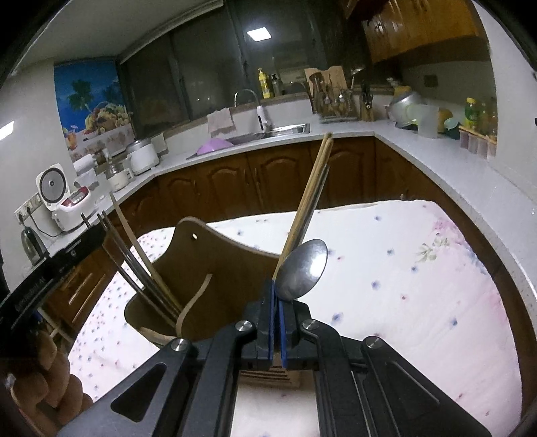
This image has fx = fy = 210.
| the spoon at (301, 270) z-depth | 10.0cm |
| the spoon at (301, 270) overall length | 3.6cm |
